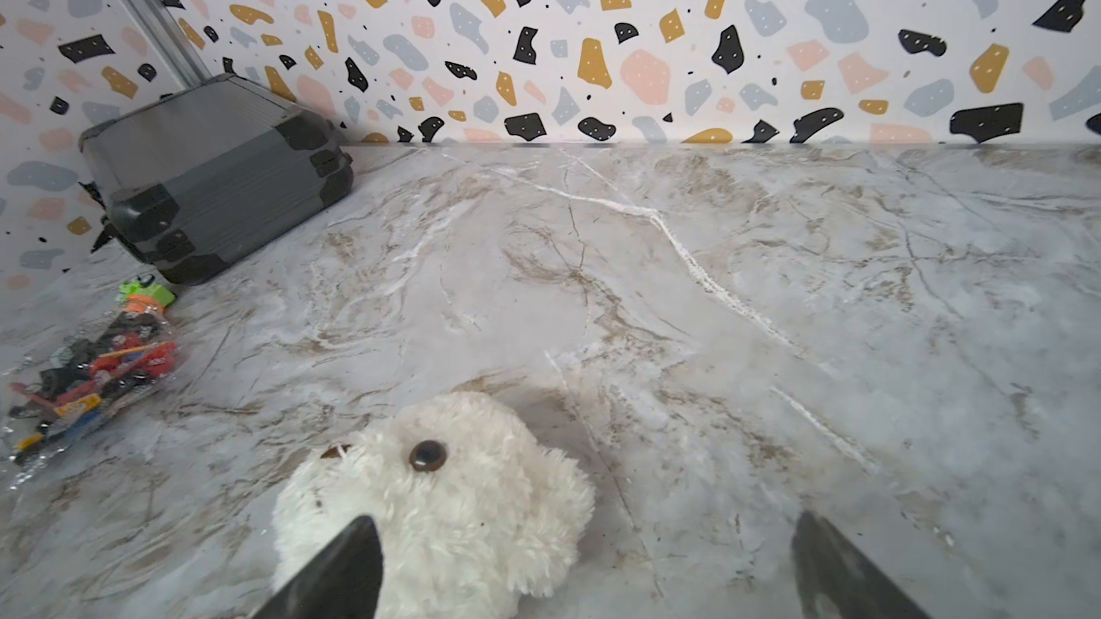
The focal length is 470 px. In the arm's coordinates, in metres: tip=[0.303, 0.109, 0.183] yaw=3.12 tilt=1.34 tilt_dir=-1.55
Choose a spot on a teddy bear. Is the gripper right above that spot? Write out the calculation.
Teddy bear: pixel (451, 507)
Where the gripper would land: below the image
Error right in the image ≈ -0.072 m
Error up in the image ≈ 0.051 m
Image right, in the arm's axes = (cos(yaw), sin(yaw)) = (cos(3.12), sin(3.12)) = (-1.000, 0.022)
Image up, in the arm's axes = (-sin(yaw), cos(yaw)) = (-0.022, -1.000)
Move = error right × image right + error up × image up = -0.072 × (-1.000, 0.022) + 0.051 × (-0.022, -1.000) = (0.071, -0.053) m
Target = tip + move = (0.303, 0.109) + (0.071, -0.053) = (0.374, 0.056) m
Length of the move = √(0.071² + (-0.053)²) = 0.089 m
Lined up (within 0.02 m)? 0.089 ≥ 0.02, so no
